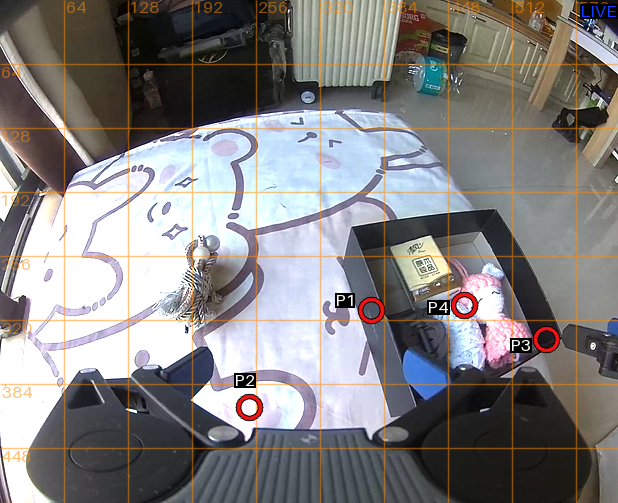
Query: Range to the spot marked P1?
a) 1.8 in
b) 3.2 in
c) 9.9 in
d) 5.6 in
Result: c) 9.9 in
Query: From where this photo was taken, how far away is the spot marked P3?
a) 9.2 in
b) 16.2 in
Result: a) 9.2 in
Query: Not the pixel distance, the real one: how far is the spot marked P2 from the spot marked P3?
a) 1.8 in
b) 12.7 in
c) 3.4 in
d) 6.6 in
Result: b) 12.7 in
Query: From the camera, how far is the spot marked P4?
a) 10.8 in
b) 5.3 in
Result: a) 10.8 in
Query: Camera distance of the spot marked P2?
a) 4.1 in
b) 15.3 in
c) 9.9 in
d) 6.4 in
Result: c) 9.9 in
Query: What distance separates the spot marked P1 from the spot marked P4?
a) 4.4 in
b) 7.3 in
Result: a) 4.4 in
